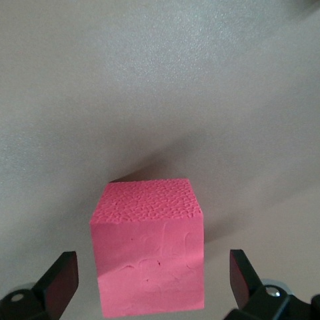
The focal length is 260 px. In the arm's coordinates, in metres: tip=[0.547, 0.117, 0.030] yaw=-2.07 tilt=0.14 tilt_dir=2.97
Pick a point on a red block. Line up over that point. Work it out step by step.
Red block: at (148, 253)
Where the gripper would land: (153, 255)
Error right in the image ≈ -0.002 m
Error up in the image ≈ 0.015 m
Image right, in the arm's axes = (cos(yaw), sin(yaw)) = (cos(-2.07), sin(-2.07)) = (-0.479, -0.878)
Image up, in the arm's axes = (-sin(yaw), cos(yaw)) = (0.878, -0.479)
Move = error right * image right + error up * image up = -0.002 * (-0.479, -0.878) + 0.015 * (0.878, -0.479) = (0.014, -0.005) m
Goal = tip + move = (0.547, 0.117) + (0.014, -0.005) = (0.561, 0.112) m
Length of the move = sqrt(0.014^2 + (-0.005)^2) = 0.015 m
Lined up before the move (within 0.02 m)? 0.015 < 0.02, so yes
